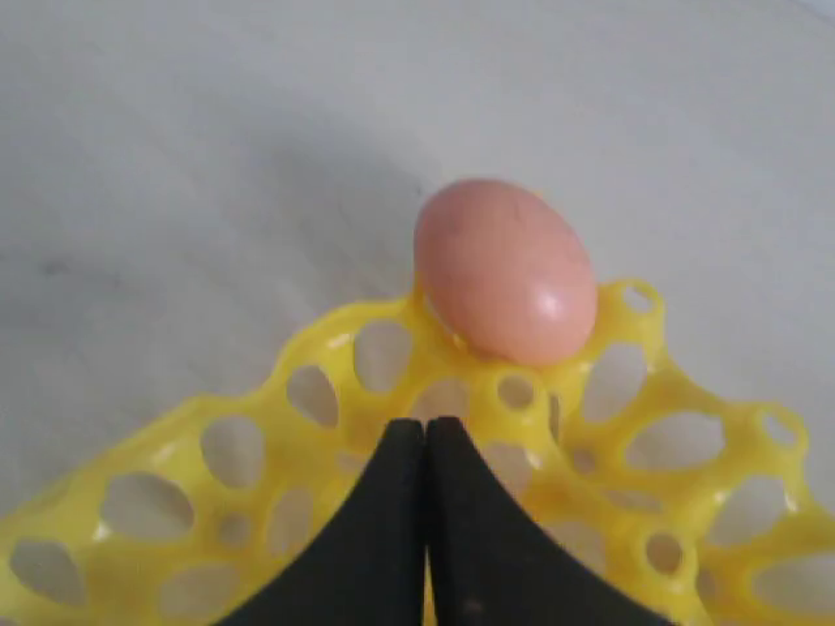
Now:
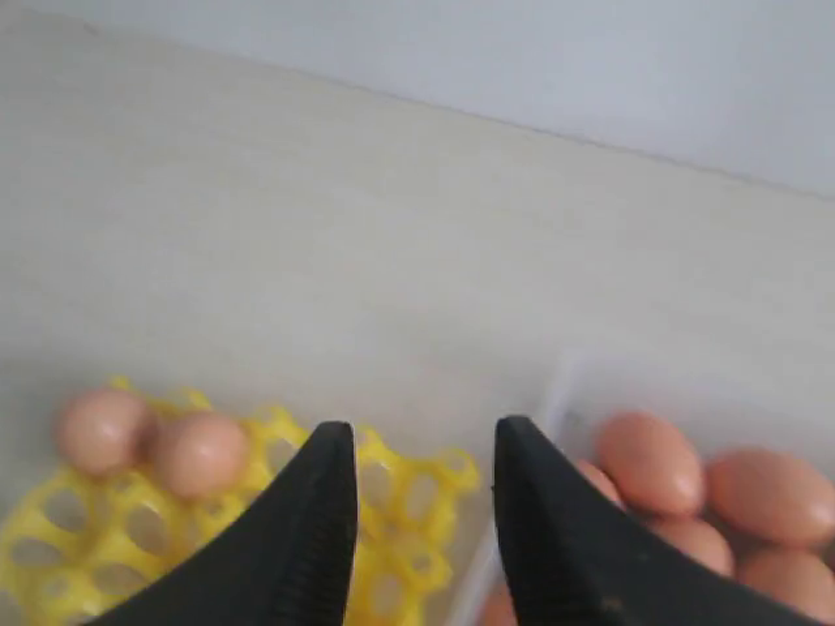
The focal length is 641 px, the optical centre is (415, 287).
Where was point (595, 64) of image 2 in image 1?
out of view
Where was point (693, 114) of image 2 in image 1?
out of view
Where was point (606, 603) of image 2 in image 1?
on the gripper
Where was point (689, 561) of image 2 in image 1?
on the gripper
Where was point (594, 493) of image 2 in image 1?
on the gripper
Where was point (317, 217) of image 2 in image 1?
[611, 132]
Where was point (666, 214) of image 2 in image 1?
out of view
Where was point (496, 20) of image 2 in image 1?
out of view
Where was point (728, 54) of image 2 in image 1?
out of view
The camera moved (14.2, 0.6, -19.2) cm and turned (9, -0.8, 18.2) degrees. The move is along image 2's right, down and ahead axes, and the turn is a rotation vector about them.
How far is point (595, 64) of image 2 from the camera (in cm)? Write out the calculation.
Match in image 1: out of view, so can't triangulate
Depth ≈ 44.6 cm
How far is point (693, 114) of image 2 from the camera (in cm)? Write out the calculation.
Match in image 1: out of view, so can't triangulate
Depth ≈ 43.5 cm
